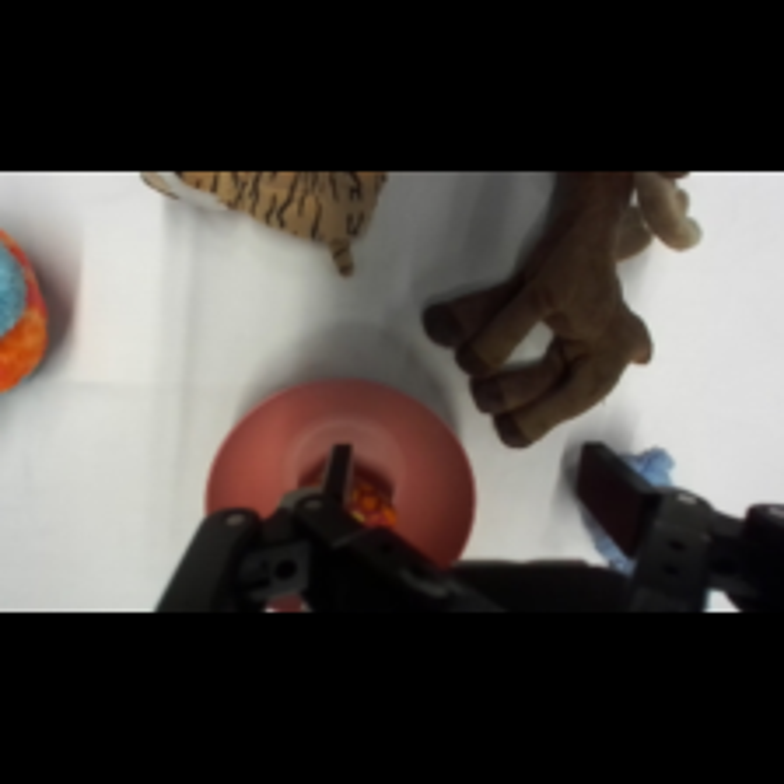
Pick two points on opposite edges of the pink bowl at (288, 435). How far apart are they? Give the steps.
Actual size ≈ 16.3 cm
Opposite edges: (234, 435), (473, 489)
Size in pixels = √((473 − 234)² + (489 − 435)²) = 245 px
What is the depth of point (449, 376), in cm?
32.7
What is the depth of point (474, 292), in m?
0.31
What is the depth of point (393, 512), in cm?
33.3
